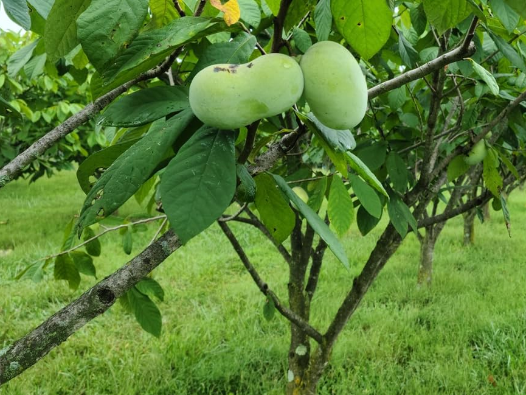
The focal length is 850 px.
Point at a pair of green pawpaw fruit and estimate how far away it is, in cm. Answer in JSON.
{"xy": [283, 88], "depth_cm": 91.5}
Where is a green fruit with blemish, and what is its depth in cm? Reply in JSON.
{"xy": [245, 90], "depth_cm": 91.8}
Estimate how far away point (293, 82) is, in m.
0.924
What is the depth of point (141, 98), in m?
1.110
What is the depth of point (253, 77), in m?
0.918
